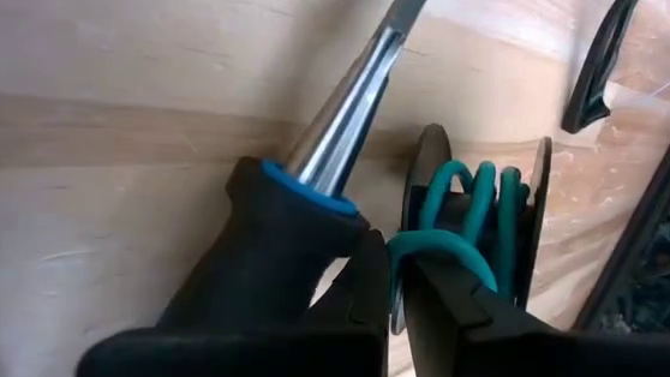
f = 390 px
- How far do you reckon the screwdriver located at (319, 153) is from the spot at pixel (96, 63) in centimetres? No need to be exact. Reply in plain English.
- Close to 4 centimeters.
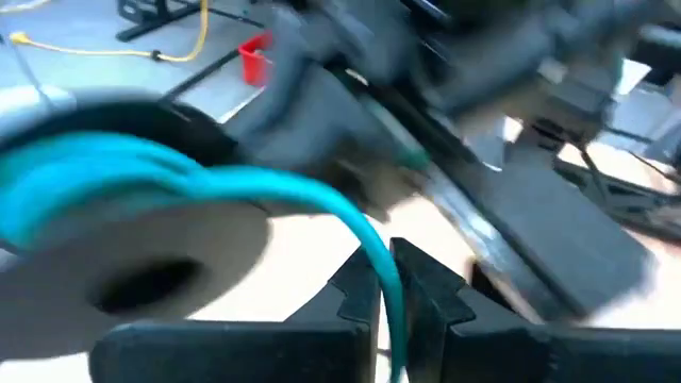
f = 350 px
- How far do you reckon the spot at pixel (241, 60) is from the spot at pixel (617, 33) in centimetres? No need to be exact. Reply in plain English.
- Close to 235 centimeters.
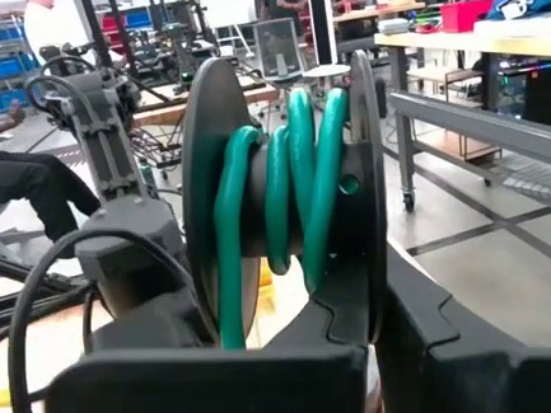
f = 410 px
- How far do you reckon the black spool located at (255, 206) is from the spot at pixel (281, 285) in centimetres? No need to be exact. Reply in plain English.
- Close to 58 centimeters.
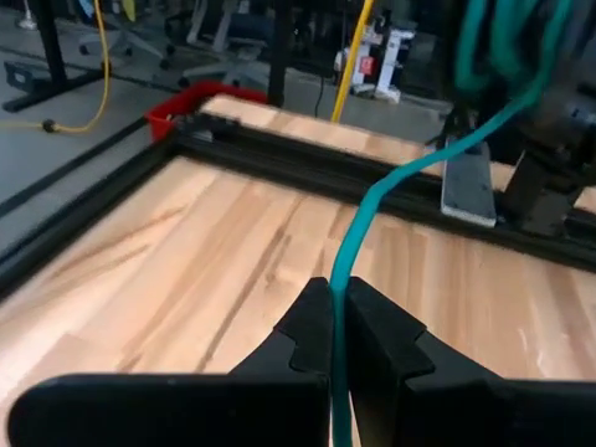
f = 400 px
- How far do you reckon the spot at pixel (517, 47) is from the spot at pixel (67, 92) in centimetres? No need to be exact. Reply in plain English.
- Close to 285 centimeters.
